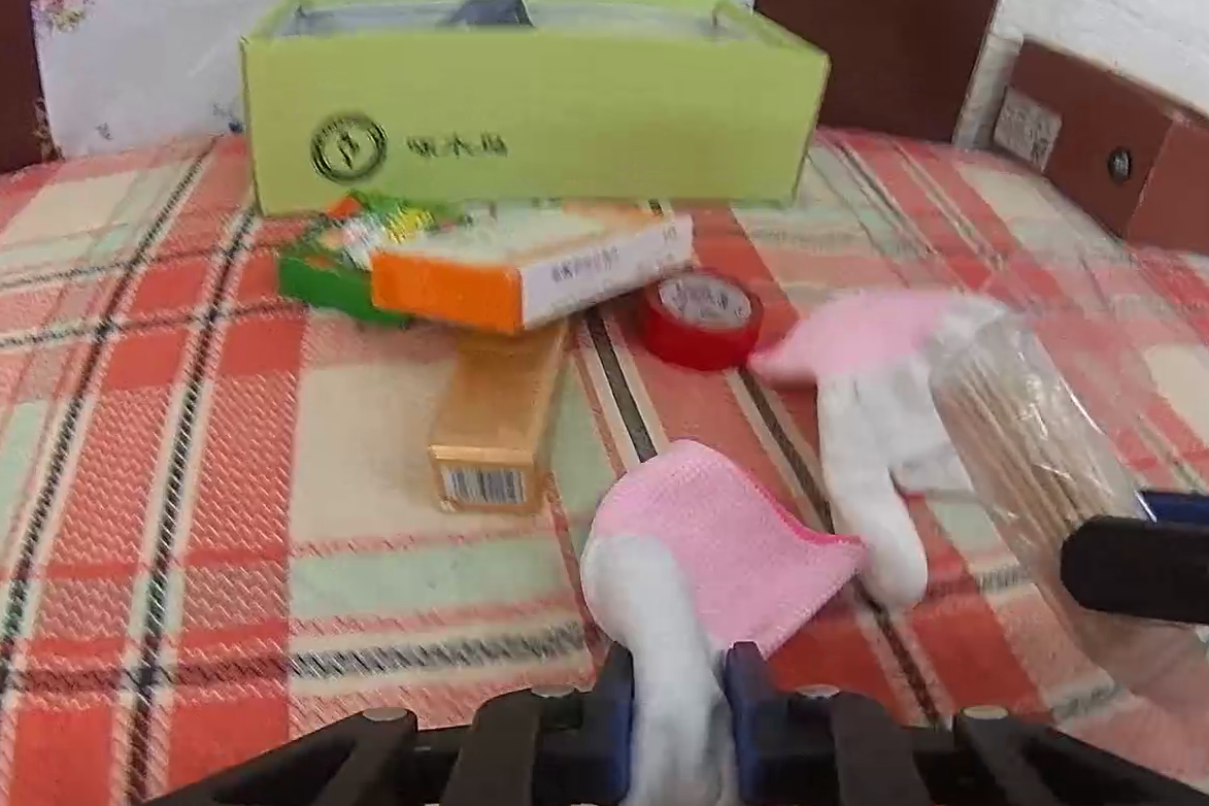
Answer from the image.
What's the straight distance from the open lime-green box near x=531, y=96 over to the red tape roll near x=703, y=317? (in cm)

It's about 13.9 centimetres.

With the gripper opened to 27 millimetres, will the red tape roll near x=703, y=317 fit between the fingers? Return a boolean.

False

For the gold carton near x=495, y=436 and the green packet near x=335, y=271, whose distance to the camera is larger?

Farther: the green packet

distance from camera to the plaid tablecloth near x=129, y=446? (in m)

Estimated at 0.208 metres.

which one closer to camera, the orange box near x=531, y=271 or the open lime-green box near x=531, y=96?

Going with the orange box.

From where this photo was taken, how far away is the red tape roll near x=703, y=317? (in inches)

The red tape roll near x=703, y=317 sits about 11.0 inches away.

